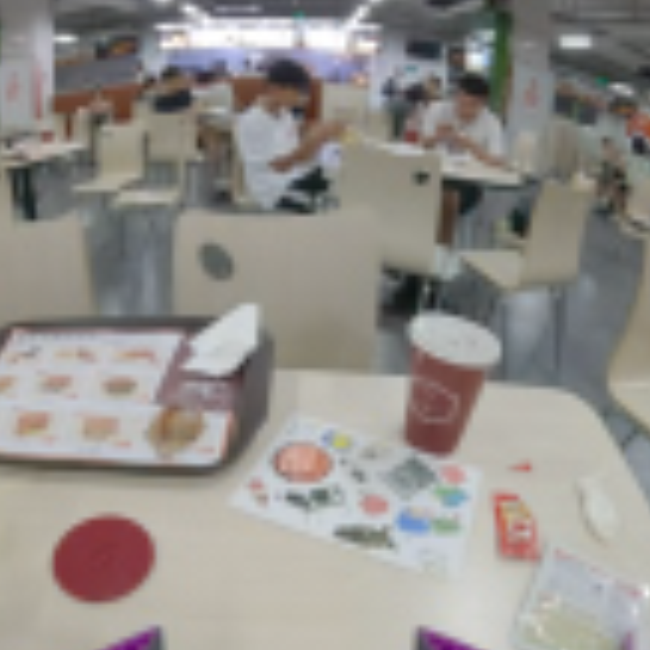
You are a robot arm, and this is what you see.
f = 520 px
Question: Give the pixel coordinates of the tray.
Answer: (86, 396)

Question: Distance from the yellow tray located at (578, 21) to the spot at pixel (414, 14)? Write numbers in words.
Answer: Not in this picture.

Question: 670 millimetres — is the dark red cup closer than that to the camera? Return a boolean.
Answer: True

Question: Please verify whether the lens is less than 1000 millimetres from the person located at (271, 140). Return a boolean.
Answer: False

